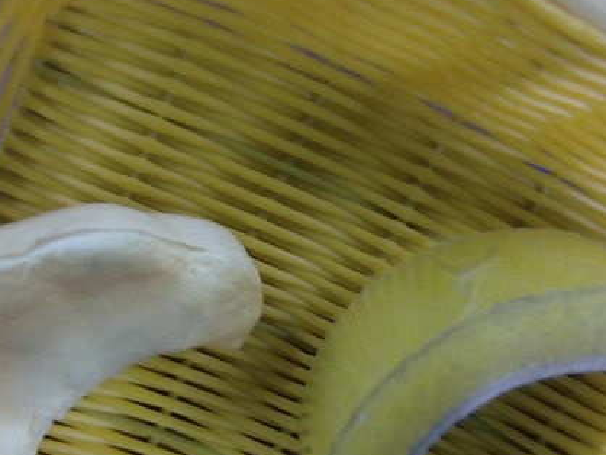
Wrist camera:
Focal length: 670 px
true distance the spot at (x=600, y=445) to the spot at (x=513, y=0): 5.9 in.
the spot at (x=600, y=445) to the spot at (x=309, y=425) depth separation: 2.7 in.
measured depth of the spot at (x=411, y=135): 7.6 in.
distance between the spot at (x=402, y=67) and the spot at (x=309, y=425): 3.8 in.
far object the spot at (x=586, y=173) vs the spot at (x=513, y=0): The spot at (x=586, y=173).
